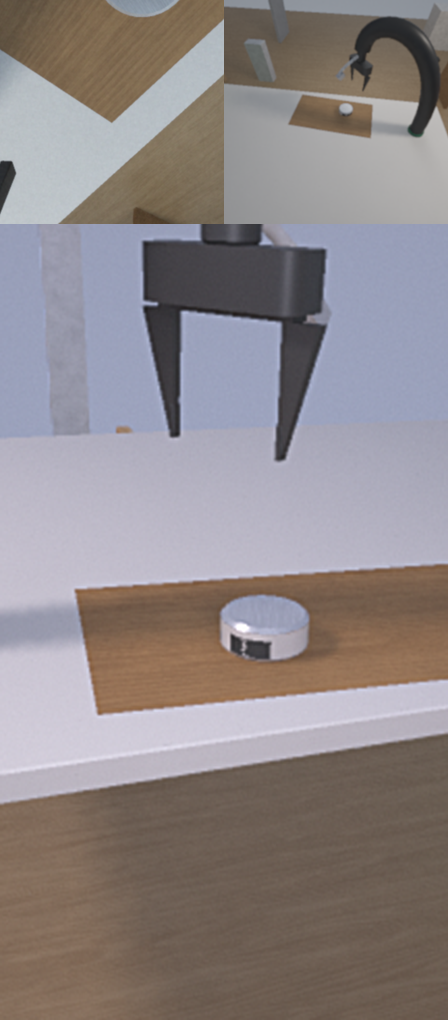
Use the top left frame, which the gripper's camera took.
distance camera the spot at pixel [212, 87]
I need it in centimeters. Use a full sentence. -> Looking through the camera, the spot at pixel [212, 87] is about 137.0 centimeters away.
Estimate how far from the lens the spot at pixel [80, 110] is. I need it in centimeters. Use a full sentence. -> Relative to the camera, the spot at pixel [80, 110] sits at a depth of 36.9 centimeters.
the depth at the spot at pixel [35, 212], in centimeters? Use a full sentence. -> Along the camera's viewing axis, the spot at pixel [35, 212] is 51.7 centimeters out.
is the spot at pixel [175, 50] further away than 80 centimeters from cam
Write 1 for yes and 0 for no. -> 0
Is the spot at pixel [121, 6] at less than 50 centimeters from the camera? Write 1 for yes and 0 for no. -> 1
